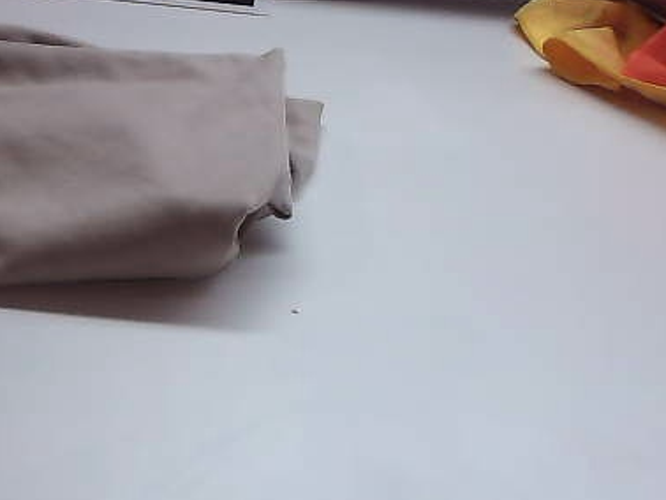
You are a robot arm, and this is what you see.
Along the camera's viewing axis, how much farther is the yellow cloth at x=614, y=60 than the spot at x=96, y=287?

23.9 cm

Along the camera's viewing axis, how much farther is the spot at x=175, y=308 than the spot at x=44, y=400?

5.1 cm

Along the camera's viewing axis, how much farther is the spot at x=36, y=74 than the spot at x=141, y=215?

12.2 cm

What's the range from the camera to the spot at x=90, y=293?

33.1 cm

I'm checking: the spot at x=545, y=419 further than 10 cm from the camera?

yes

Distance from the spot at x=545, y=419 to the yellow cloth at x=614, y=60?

35.7 cm

